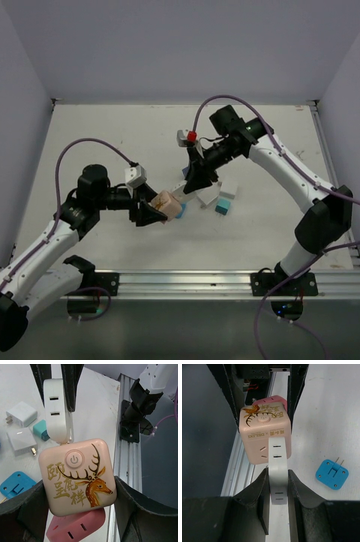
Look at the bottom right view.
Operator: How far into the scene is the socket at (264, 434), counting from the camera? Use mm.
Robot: Estimated at 159 millimeters.
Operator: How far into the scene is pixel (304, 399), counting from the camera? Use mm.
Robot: Estimated at 413 millimeters.
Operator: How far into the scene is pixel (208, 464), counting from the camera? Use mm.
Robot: Estimated at 490 millimeters.
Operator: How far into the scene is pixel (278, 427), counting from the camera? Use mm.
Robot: Estimated at 155 millimeters.
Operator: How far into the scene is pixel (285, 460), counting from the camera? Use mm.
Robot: Estimated at 127 millimeters.
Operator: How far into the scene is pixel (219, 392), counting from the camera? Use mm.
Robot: Estimated at 547 millimeters.
